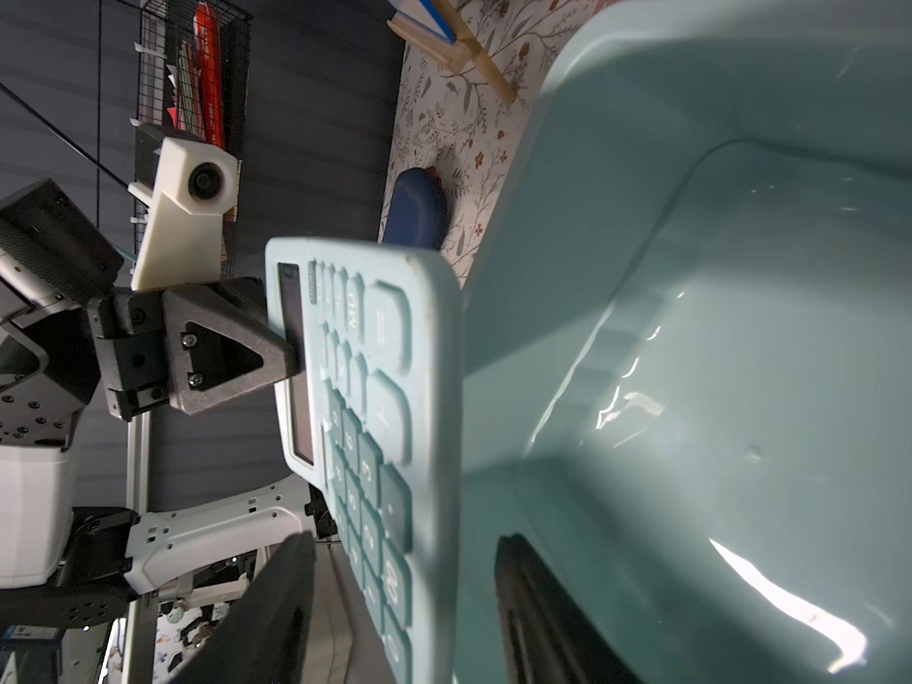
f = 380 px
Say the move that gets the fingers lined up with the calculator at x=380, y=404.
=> 0.8 cm to the left and 3.3 cm up
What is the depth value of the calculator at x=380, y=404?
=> 9.2 cm
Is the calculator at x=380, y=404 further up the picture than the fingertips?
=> yes
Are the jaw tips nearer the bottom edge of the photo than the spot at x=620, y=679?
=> no
